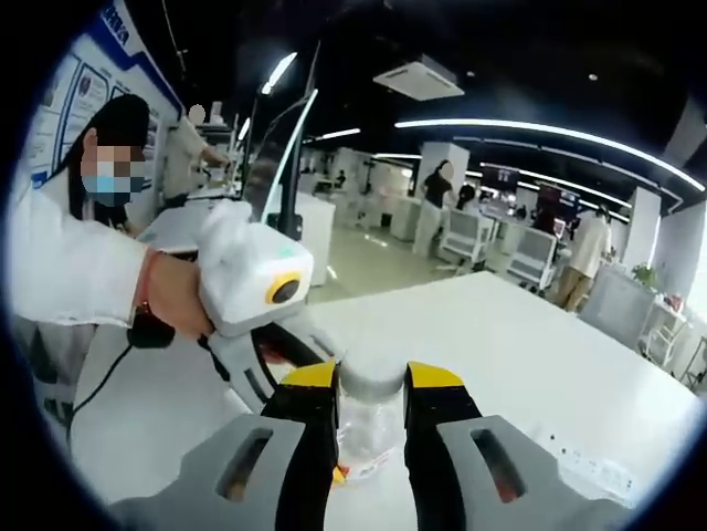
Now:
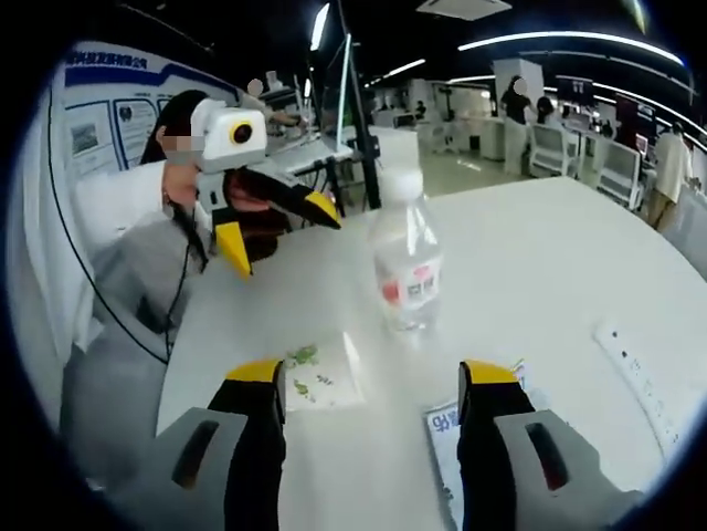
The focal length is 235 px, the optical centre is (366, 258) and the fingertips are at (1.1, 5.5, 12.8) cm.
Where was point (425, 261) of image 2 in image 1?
[385, 451]
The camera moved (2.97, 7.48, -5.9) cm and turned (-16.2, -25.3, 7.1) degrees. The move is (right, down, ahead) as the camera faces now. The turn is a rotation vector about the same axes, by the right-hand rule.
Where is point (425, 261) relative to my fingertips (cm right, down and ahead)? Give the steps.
Same point in image 1: (385, 451)
Lens distortion: too large to triangulate
Depth: about 17.1 cm
Right of the camera = (x - centre x) * depth / focal length = (425 - 366) * 17.1 / 235 = 4.3 cm
Down from the camera = (y - centre y) * depth / focal length = (261 - 258) * 17.1 / 235 = 0.2 cm
Offset = (right, down, depth) - fingertips = (4.3, 0.2, 17.1) - (1.1, 5.5, 12.8) = (3.2, -5.3, 4.3) cm
Between the fingers? no
